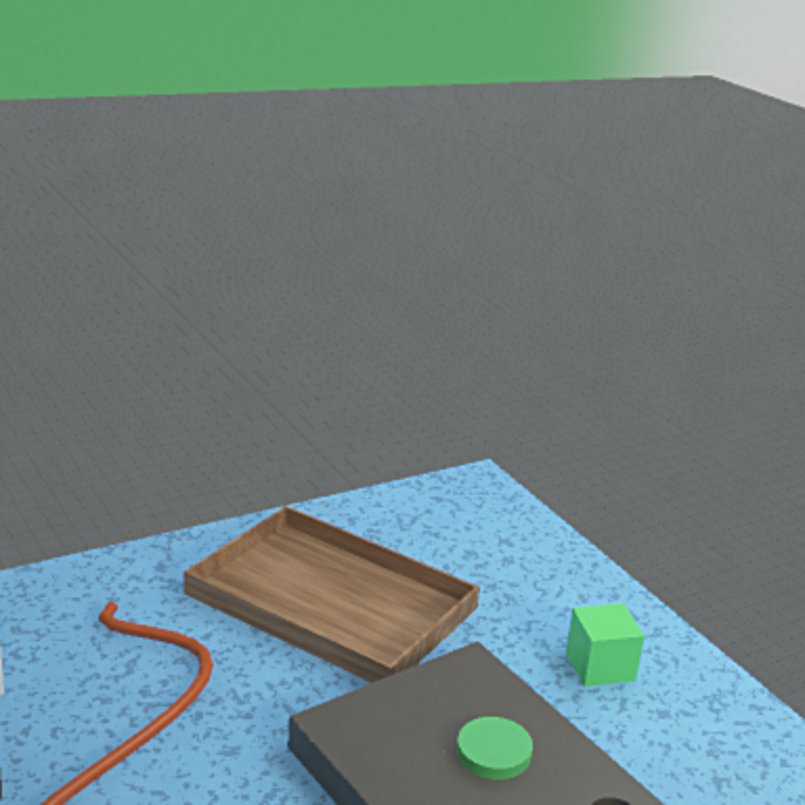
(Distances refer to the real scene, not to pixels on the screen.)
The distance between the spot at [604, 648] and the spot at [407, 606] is 12 cm.
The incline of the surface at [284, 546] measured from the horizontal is 0°.
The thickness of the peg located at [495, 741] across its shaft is 3 cm.
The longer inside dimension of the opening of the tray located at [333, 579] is 13 cm.
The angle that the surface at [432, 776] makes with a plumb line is 90°.
